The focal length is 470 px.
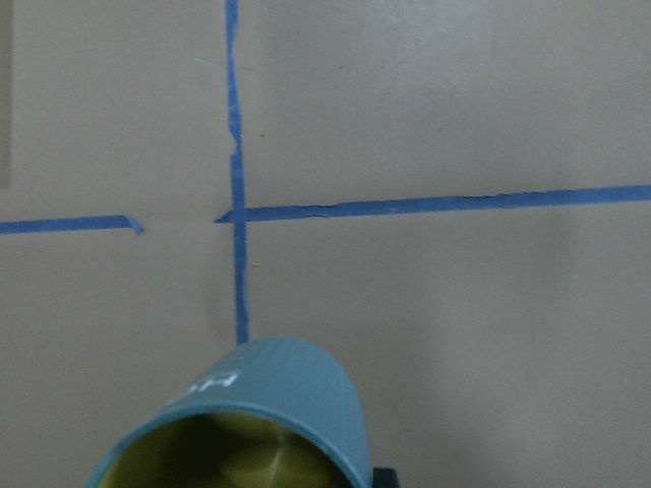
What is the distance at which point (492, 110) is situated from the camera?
321 mm

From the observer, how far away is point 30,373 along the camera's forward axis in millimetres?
373

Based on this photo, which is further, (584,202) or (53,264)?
(53,264)

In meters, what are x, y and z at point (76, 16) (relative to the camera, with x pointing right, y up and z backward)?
(-0.198, 0.179, -0.370)

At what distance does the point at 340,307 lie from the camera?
335mm

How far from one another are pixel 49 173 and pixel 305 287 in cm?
22.5

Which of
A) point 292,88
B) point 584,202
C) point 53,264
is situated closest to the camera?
point 584,202

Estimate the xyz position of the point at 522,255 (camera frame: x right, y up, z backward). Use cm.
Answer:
(13.2, -0.9, -31.7)

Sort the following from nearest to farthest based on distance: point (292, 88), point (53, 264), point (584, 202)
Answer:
1. point (584, 202)
2. point (292, 88)
3. point (53, 264)

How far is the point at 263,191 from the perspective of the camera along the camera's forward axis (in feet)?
1.131

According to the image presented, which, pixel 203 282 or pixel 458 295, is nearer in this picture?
pixel 458 295

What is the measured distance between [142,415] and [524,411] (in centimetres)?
27.6

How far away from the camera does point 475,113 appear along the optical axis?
0.322 meters

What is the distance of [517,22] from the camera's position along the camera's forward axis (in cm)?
31.9

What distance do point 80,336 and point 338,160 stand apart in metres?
0.241

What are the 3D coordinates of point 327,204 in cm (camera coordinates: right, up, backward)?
(0.0, 2.7, -33.8)

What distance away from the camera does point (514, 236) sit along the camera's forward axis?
31.8 cm

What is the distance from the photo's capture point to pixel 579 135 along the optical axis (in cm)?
31.2

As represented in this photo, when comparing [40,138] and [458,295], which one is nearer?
[458,295]

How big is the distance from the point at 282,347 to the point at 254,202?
175 mm

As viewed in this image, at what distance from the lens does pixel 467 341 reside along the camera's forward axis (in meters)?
0.322

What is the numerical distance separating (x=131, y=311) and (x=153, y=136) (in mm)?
135
